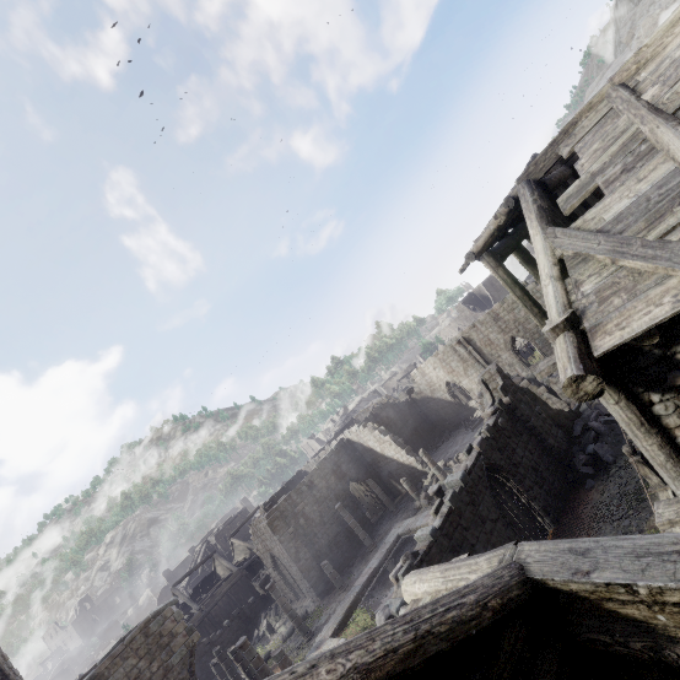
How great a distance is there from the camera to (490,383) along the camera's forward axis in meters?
18.9

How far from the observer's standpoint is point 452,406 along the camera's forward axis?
39.3m

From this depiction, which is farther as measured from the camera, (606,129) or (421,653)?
(606,129)

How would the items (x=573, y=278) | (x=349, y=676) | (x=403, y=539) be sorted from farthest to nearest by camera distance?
(x=403, y=539), (x=573, y=278), (x=349, y=676)

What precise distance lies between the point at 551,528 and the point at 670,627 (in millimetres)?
14975

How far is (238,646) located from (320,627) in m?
6.72

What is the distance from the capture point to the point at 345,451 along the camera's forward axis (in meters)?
35.5

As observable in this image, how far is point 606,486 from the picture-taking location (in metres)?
14.8

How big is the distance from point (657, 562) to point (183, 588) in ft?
220

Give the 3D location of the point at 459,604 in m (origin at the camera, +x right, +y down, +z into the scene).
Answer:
(0.96, 2.12, 3.22)

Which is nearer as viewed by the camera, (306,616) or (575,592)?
(575,592)

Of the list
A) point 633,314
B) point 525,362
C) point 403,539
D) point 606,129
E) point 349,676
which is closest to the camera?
point 349,676

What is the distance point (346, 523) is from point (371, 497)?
11.4 ft

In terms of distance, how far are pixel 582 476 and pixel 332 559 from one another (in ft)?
67.2

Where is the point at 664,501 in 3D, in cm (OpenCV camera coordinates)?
(533, 264, 647)

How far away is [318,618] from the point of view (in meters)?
26.0

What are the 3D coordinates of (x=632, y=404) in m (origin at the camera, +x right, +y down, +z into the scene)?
(4.38, 0.96, 5.86)

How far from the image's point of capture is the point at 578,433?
18.0m

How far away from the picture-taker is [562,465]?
17175 millimetres

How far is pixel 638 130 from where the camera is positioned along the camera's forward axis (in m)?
6.81

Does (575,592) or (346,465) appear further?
(346,465)

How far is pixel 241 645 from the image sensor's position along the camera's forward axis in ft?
64.2

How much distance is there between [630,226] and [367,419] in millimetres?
33809
